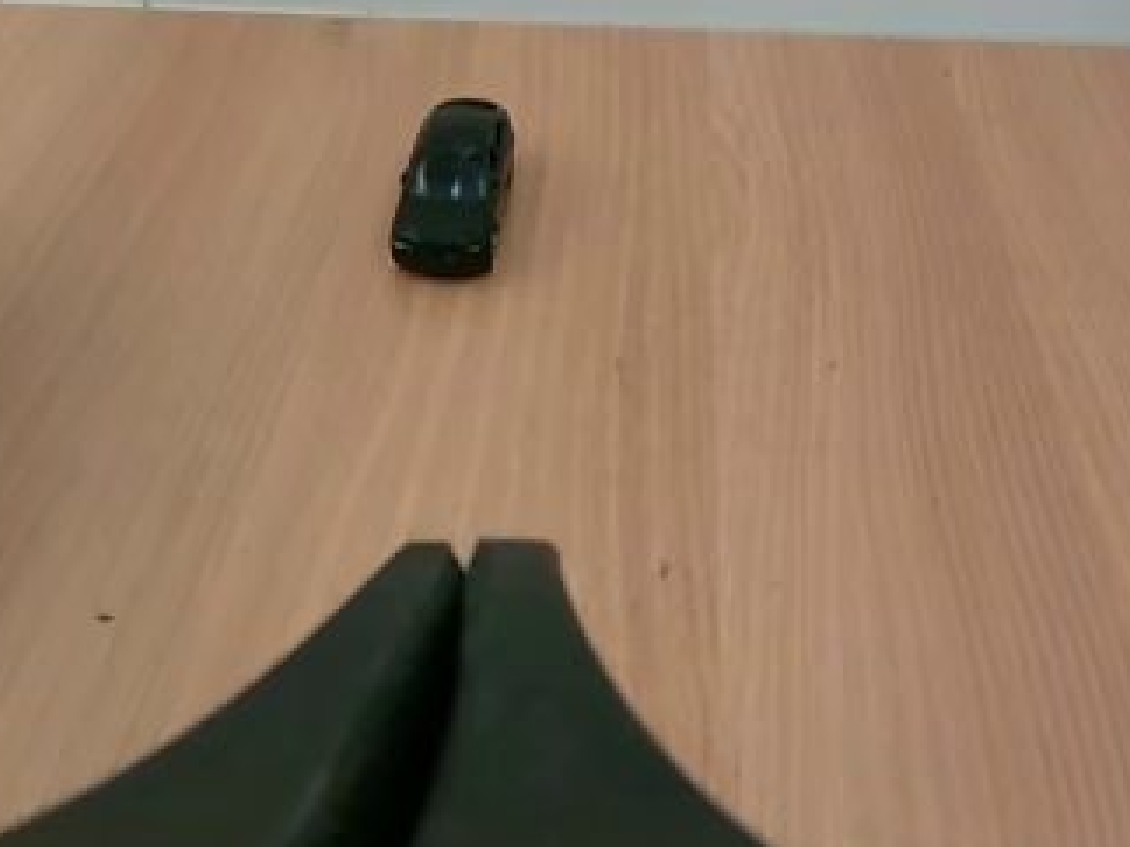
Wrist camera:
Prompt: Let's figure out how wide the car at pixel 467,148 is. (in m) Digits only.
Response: 0.029

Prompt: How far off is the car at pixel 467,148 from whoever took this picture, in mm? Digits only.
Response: 379

